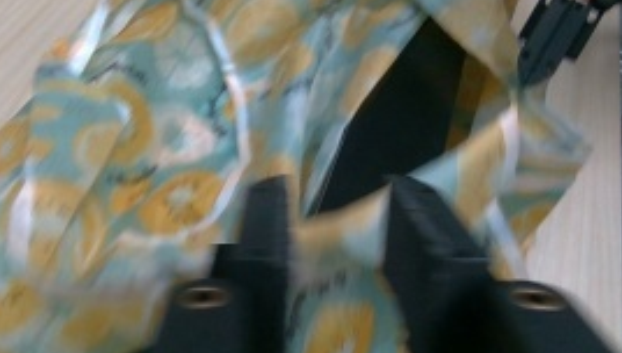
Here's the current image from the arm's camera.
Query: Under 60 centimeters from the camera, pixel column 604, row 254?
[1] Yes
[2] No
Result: 1
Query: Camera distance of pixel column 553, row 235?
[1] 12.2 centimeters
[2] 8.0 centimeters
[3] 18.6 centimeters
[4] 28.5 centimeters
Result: 4
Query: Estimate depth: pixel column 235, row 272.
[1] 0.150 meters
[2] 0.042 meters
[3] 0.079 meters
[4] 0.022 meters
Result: 3
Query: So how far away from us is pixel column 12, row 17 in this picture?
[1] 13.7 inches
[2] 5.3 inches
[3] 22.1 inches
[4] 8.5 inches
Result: 1
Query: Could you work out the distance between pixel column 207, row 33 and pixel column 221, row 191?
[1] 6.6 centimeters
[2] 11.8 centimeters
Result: 2
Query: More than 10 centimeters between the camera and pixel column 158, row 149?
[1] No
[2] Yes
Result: 2
